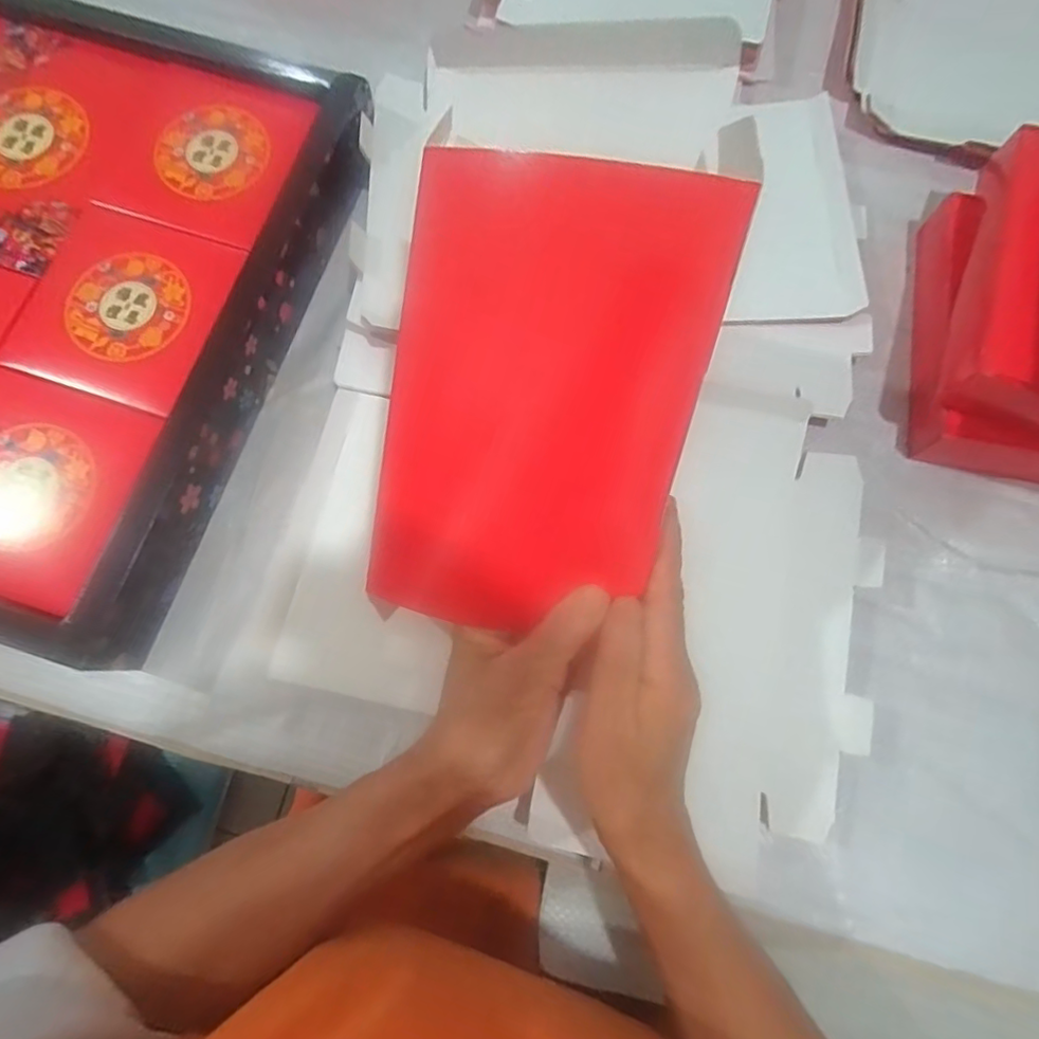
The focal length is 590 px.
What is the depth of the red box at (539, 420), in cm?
26.7
